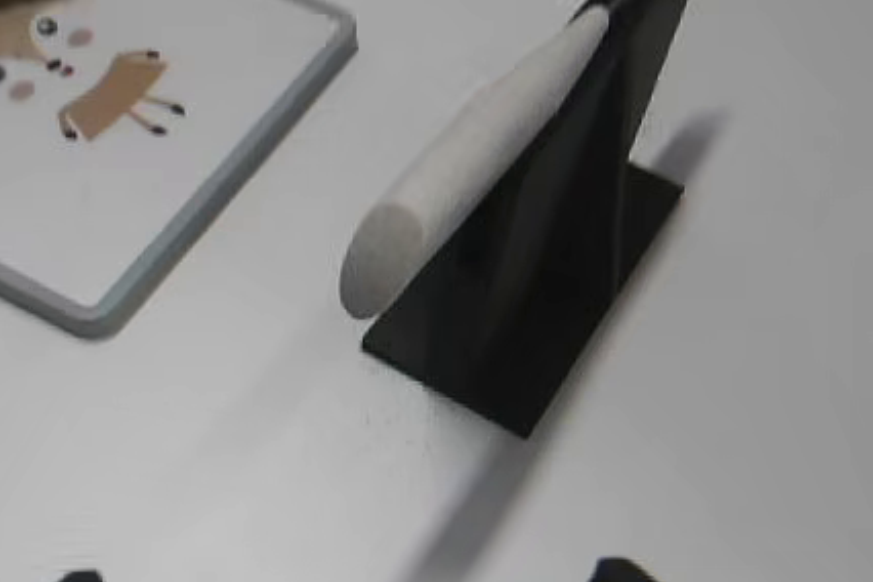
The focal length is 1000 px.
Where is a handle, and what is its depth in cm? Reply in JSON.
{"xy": [472, 160], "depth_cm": 26.2}
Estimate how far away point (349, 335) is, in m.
0.412
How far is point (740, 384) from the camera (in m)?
0.410
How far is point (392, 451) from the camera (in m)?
0.386
